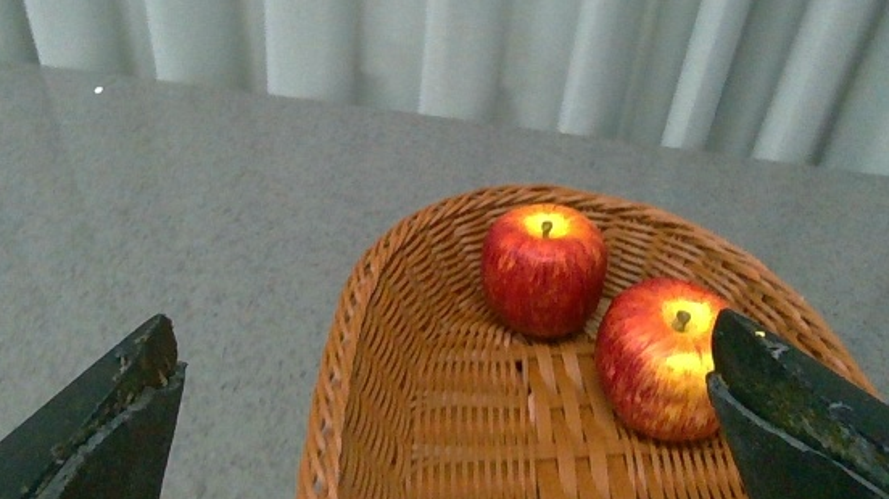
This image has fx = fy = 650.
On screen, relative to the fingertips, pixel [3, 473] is lower.
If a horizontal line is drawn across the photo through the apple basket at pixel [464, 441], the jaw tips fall above it.
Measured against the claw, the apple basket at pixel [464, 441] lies right.
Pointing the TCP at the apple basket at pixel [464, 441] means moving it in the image down.
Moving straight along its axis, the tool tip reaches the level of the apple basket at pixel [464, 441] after 13.3 centimetres.
